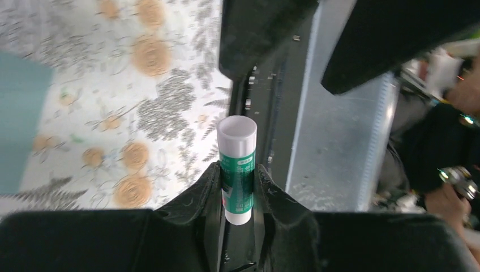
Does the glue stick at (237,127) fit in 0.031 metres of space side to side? yes
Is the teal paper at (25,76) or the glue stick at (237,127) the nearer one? glue stick
